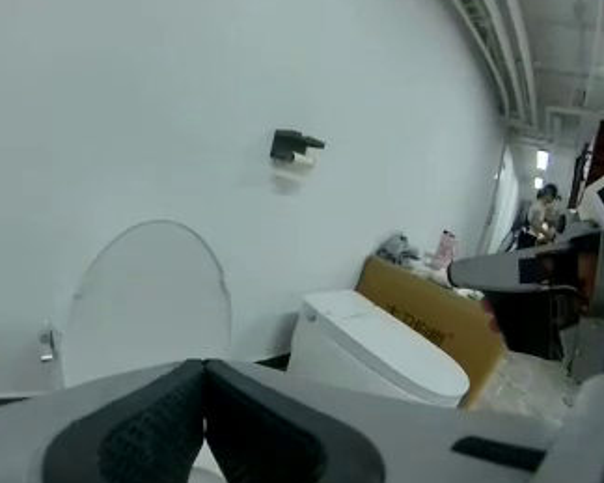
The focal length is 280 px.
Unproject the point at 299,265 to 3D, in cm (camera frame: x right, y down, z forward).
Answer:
(-1.0, 11.0, 130.9)

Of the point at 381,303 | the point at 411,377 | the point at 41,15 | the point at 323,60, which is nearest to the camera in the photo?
the point at 41,15

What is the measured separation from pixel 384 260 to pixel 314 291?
1.739 ft

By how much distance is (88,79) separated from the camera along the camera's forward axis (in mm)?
485

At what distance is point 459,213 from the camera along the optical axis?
9.785 ft

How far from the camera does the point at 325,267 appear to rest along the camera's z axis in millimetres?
1463

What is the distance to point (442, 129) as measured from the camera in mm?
2053

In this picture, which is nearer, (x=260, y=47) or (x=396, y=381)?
(x=260, y=47)

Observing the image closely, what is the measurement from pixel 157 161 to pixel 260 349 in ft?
3.323

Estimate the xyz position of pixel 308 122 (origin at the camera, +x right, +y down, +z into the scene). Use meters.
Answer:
(0.042, -0.456, 1.064)

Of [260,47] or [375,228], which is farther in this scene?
[375,228]

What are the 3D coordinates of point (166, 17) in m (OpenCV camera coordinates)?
(-0.319, -0.616, 0.570)

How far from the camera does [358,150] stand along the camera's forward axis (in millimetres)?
1354

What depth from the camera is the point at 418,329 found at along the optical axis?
1512 mm

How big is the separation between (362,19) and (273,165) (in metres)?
0.839

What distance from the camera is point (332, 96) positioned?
3.671 ft

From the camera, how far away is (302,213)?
120.8 cm

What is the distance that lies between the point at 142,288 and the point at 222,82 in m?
0.655

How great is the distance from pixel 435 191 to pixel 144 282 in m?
2.270

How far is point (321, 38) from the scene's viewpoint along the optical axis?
986 millimetres

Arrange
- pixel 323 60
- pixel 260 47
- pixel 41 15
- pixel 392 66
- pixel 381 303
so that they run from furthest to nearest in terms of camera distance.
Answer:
pixel 381 303, pixel 392 66, pixel 323 60, pixel 260 47, pixel 41 15

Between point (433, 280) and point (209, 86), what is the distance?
4.647 ft

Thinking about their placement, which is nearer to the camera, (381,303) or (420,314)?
(420,314)
